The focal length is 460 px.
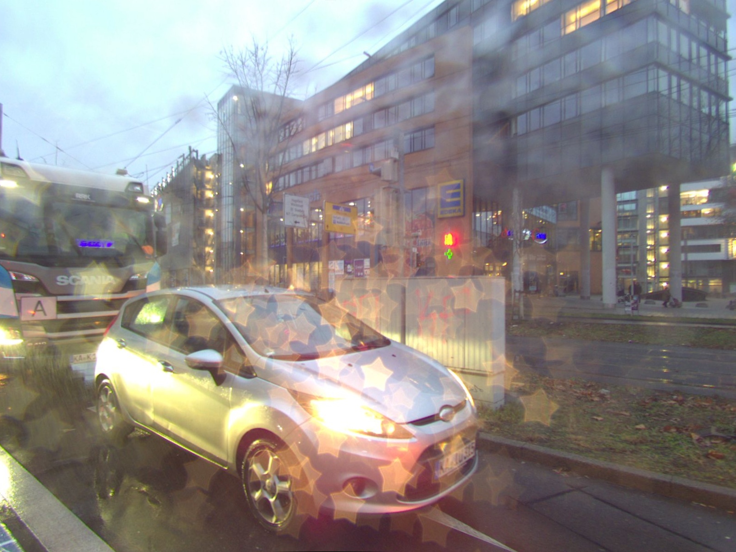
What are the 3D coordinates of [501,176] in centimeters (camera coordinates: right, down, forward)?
(1136, -832, 4043)

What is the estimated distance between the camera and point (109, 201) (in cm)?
695

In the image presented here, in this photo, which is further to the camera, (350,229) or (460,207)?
(460,207)

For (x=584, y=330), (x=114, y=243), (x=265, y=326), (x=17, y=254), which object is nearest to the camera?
(x=265, y=326)

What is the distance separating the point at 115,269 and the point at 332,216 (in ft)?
88.0

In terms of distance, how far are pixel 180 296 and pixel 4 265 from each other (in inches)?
127

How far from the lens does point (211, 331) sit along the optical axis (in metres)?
4.92

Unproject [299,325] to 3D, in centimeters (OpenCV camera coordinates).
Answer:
(-66, 46, 434)

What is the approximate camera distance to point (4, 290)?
17.3ft

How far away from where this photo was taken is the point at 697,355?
10875 millimetres

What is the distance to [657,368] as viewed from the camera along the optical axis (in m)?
9.18

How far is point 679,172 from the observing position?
3627 centimetres

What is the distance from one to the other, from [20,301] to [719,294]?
88864 mm

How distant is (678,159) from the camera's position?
3259 centimetres

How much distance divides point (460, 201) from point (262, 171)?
33165mm

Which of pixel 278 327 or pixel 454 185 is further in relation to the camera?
pixel 454 185

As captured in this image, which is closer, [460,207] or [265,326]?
[265,326]

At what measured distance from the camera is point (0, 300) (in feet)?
17.3

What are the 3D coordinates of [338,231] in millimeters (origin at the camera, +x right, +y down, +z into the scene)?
(-2162, -3175, 33335)

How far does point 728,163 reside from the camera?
30434 mm

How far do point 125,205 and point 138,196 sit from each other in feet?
2.06

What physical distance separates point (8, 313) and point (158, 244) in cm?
231

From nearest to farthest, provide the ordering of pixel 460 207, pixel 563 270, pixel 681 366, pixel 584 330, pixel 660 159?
pixel 681 366, pixel 584 330, pixel 660 159, pixel 460 207, pixel 563 270
